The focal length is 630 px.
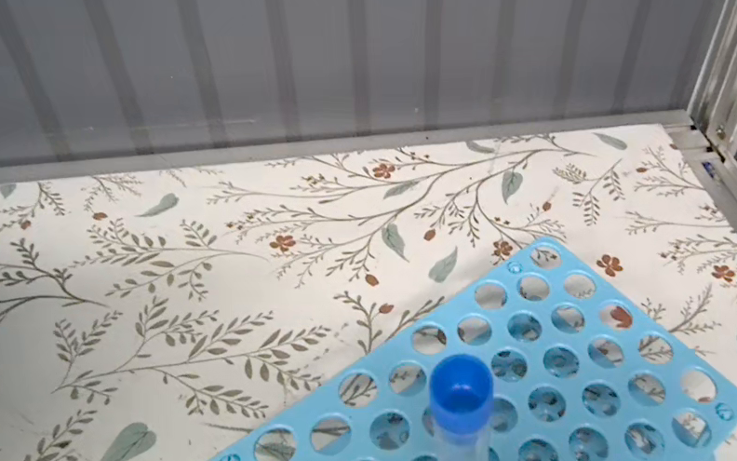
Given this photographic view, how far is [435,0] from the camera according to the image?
45.5cm

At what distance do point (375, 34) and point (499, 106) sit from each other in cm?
12.3

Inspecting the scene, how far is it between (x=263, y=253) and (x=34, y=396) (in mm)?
137

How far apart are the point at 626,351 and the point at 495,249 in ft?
0.46

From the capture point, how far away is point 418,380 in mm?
279

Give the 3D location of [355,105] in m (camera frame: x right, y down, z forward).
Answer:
(-0.007, -0.094, 0.511)

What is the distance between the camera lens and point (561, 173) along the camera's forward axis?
452mm

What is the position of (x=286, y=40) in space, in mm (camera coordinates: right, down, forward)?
(-56, -129, 470)

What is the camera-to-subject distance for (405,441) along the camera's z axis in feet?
0.87

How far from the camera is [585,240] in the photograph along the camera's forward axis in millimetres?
404

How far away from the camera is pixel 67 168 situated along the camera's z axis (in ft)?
1.64

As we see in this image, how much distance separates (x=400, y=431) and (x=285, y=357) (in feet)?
0.37

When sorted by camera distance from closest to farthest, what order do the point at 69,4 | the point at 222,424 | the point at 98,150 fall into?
1. the point at 222,424
2. the point at 69,4
3. the point at 98,150

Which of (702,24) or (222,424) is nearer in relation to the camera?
(222,424)

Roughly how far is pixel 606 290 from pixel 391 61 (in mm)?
259

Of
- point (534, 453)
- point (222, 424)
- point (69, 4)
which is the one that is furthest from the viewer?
point (69, 4)

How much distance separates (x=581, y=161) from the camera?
460 millimetres

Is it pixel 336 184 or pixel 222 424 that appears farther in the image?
pixel 336 184

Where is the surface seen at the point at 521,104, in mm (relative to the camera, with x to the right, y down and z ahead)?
(133, -101, 522)

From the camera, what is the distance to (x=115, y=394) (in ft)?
1.16

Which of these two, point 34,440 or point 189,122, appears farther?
point 189,122

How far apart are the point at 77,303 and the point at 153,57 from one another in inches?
6.79

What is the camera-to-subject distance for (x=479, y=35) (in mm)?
477
